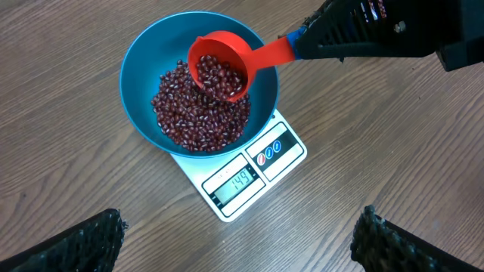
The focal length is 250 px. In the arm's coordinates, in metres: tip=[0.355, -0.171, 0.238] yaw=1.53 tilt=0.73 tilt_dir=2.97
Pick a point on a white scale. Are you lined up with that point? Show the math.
White scale: at (234, 177)
Spot straight below the gripper: (221, 209)
Gap right in the picture ≈ 0.016 m
Gap up in the picture ≈ 0.041 m
Picture right, in the arm's axes = (cos(yaw), sin(yaw)) = (cos(1.53), sin(1.53)) = (0.041, 0.999)
Picture up, in the arm's axes = (-sin(yaw), cos(yaw)) = (-0.999, 0.041)
Move = gap right × picture right + gap up × picture up = 0.016 × (0.041, 0.999) + 0.041 × (-0.999, 0.041) = (-0.040, 0.018) m
Goal = tip + move = (0.355, -0.171) + (-0.040, 0.018) = (0.315, -0.153) m
Distance to move = √((-0.040)² + 0.018²) = 0.044 m
Lined up (within 0.02 m)? 0.044 ≥ 0.02, so no
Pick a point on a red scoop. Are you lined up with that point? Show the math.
Red scoop: at (222, 44)
Spot straight below the gripper: (221, 209)
Gap right in the picture ≈ -0.008 m
Gap up in the picture ≈ 0.137 m
Picture right, in the arm's axes = (cos(yaw), sin(yaw)) = (cos(1.53), sin(1.53)) = (0.041, 0.999)
Picture up, in the arm's axes = (-sin(yaw), cos(yaw)) = (-0.999, 0.041)
Move = gap right × picture right + gap up × picture up = -0.008 × (0.041, 0.999) + 0.137 × (-0.999, 0.041) = (-0.137, -0.002) m
Goal = tip + move = (0.355, -0.171) + (-0.137, -0.002) = (0.218, -0.173) m
Distance to move = √((-0.137)² + (-0.002)²) = 0.137 m
Lined up (within 0.02 m)? 0.137 ≥ 0.02, so no
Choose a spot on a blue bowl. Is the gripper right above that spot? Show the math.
Blue bowl: at (160, 46)
Spot straight below the gripper: (221, 209)
Gap right in the picture ≈ -0.080 m
Gap up in the picture ≈ 0.188 m
Picture right, in the arm's axes = (cos(yaw), sin(yaw)) = (cos(1.53), sin(1.53)) = (0.041, 0.999)
Picture up, in the arm's axes = (-sin(yaw), cos(yaw)) = (-0.999, 0.041)
Move = gap right × picture right + gap up × picture up = -0.080 × (0.041, 0.999) + 0.188 × (-0.999, 0.041) = (-0.191, -0.072) m
Goal = tip + move = (0.355, -0.171) + (-0.191, -0.072) = (0.164, -0.243) m
Distance to move = √((-0.191)² + (-0.072)²) = 0.204 m
Lined up (within 0.02 m)? 0.204 ≥ 0.02, so no
